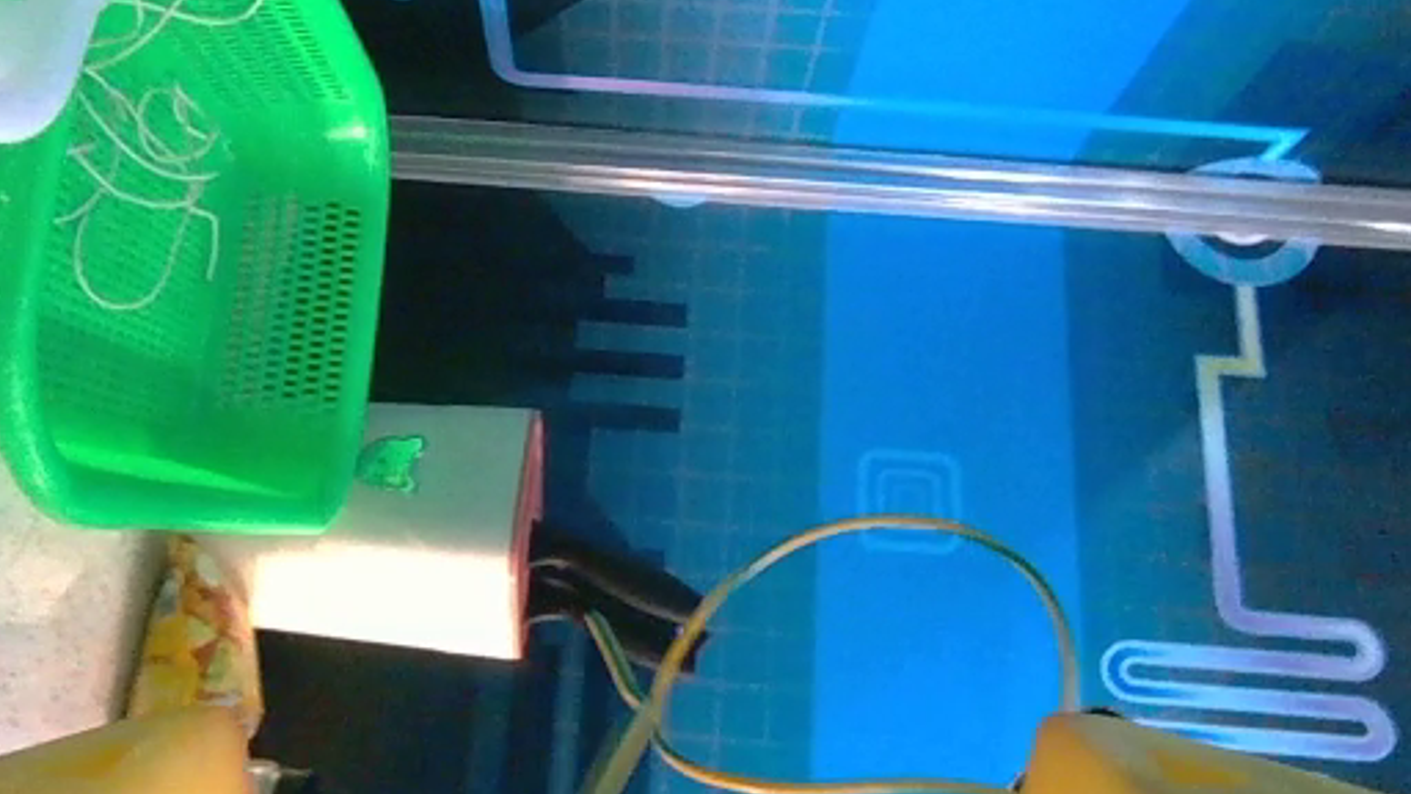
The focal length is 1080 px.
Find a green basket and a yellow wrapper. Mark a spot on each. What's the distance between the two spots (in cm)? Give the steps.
Green basket: at (125, 299), depth ≈ 53.2 cm
Yellow wrapper: at (197, 657), depth ≈ 56.8 cm
Difference in the image plane ≈ 18.9 cm
Depth difference = 56.8 − 53.2 = 3.6 cm
Total distance = √(difference in the image plane² + depth difference²) = √(18.9² + 3.6²) = 19.2 cm
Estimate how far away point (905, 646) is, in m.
0.766
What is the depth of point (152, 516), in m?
0.378
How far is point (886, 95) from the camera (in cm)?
78.7
